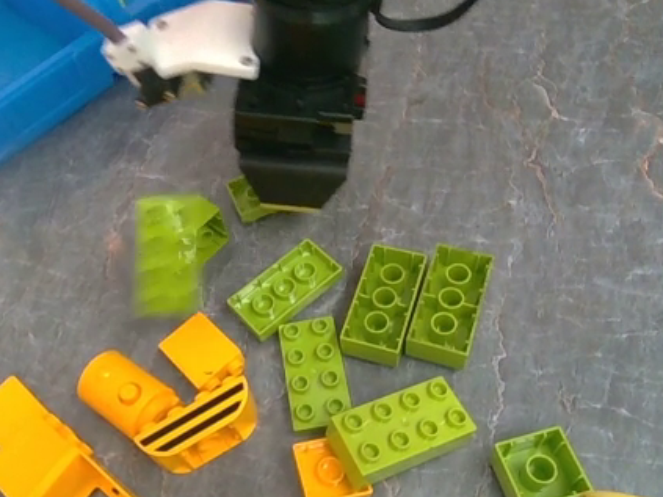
Query: Could you tell me whether the small green brick seen at [414, 425] would fit into a gap 1.5 centimetres wide?
Result: No
Query: Give me the longest visible dimension of the small green brick seen at [414, 425].
Result: Approx. 6.4 centimetres
